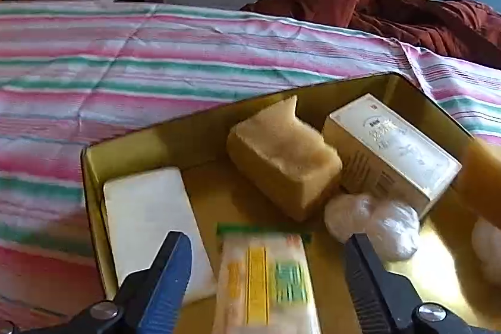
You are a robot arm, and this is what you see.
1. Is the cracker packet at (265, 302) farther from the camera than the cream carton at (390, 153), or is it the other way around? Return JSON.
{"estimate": "cream carton"}
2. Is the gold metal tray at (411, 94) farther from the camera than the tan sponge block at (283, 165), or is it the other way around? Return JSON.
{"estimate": "gold metal tray"}
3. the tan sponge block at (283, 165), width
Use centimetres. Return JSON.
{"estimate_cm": 5.8}
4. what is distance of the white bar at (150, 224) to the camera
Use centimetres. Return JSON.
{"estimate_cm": 21.9}
